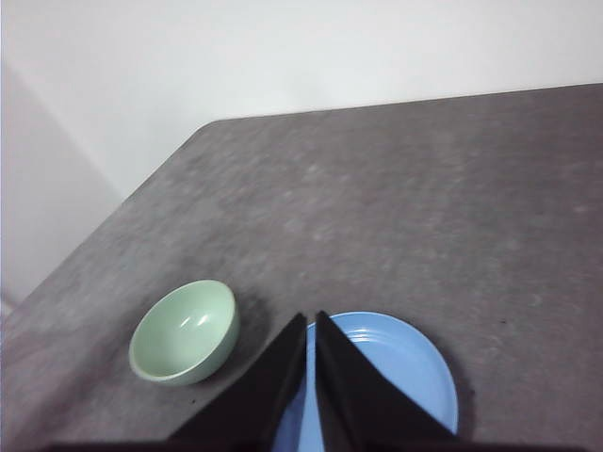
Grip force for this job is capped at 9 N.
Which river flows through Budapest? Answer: The Danube
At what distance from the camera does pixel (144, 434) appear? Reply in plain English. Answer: The estimated depth of pixel (144, 434) from the camera is 48 centimetres.
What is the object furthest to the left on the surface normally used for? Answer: It is normally used for holding food such as soup or cereal.
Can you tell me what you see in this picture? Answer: A pale green bowl lying tipped on its side and a blue plate are on a dark grey-brown surface, with black gripper fingers at the bottom edge and a pale wall behind.
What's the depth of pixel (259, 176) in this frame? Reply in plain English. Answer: Pixel (259, 176) has a depth from the camera of 80 centimetres.
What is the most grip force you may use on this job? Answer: You set my grip force limit at 9 N.
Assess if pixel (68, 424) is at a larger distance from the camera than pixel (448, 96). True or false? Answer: False
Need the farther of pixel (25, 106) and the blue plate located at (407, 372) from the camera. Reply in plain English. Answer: Measured from the camera, the farther of pixel (25, 106) and the blue plate located at (407, 372) is pixel (25, 106).
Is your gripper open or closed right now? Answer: Closed, or very nearly closed
